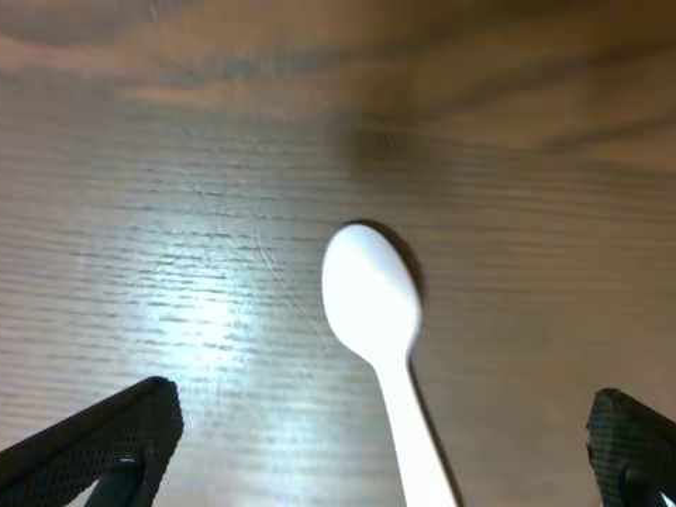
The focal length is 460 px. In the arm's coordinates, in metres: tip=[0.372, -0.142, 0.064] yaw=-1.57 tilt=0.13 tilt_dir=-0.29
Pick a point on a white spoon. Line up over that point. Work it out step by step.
White spoon: pixel (371, 296)
Going straight down, the gripper lands at: (373, 290)
Offset right in the picture ≈ -0.001 m
Offset up in the picture ≈ -0.002 m
Picture right, in the arm's axes = (cos(yaw), sin(yaw)) = (cos(-1.57), sin(-1.57)) = (0.001, -1.000)
Picture up, in the arm's axes = (-sin(yaw), cos(yaw)) = (1.000, 0.001)
Move = offset right × picture right + offset up × picture up = -0.001 × (0.001, -1.000) + (-0.002) × (1.000, 0.001) = (-0.002, 0.001) m
Target = tip + move = (0.372, -0.142) + (-0.002, 0.001) = (0.370, -0.141) m
Length of the move = √((-0.002)² + 0.001²) = 0.002 m
Lined up already (within 0.02 m)? 0.002 < 0.02, so yes
